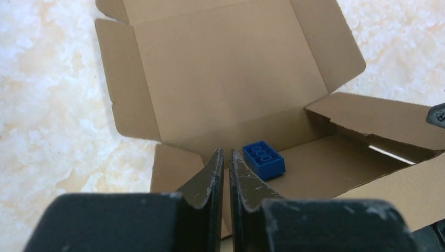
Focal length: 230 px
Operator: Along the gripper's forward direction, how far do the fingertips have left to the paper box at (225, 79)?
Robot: For the fingertips to be even with the paper box at (225, 79), the arm must advance 18.8 cm.
